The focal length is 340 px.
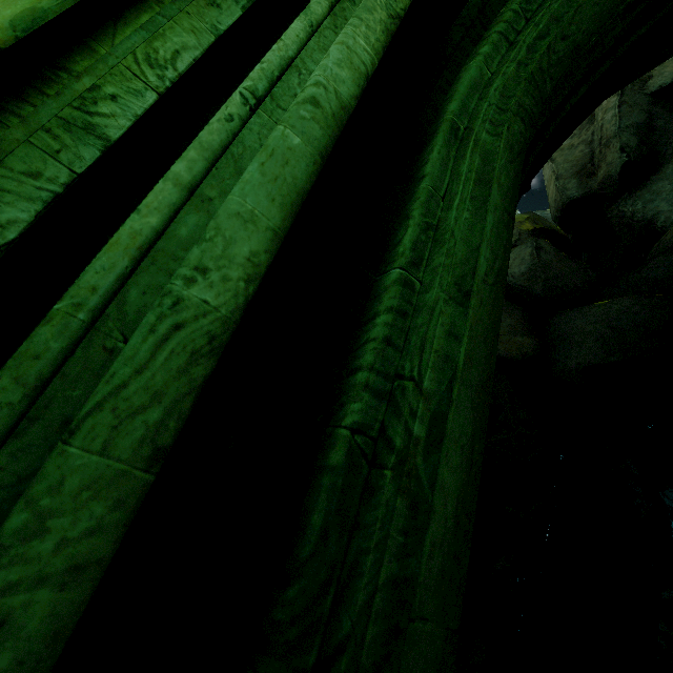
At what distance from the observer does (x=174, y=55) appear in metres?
1.10

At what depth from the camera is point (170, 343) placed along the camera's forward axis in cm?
59

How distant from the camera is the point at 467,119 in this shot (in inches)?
59.5

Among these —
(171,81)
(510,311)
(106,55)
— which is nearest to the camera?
(106,55)

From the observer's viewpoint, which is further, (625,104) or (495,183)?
(625,104)

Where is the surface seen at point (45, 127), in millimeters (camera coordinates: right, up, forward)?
(-741, 532, 858)

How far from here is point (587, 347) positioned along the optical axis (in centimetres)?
827

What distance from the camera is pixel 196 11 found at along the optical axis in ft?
3.87

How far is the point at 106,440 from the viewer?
0.52 meters

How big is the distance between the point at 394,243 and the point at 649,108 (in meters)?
15.1

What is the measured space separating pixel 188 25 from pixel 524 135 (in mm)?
1350

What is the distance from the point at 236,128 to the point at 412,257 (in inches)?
25.3

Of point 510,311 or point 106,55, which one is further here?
point 510,311

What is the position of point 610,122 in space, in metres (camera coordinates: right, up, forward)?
(8.90, 6.95, 10.93)

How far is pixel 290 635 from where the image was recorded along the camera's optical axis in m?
0.69

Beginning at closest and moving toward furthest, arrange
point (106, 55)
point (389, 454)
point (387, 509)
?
1. point (387, 509)
2. point (389, 454)
3. point (106, 55)

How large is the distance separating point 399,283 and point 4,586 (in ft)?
3.36

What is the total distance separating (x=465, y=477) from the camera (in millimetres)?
823

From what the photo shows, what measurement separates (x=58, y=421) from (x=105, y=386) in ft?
0.42

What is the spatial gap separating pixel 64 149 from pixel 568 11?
203cm

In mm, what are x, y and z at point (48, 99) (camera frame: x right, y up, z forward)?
(-746, 615, 873)

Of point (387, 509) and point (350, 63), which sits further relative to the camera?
point (350, 63)

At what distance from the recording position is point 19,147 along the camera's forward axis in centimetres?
82
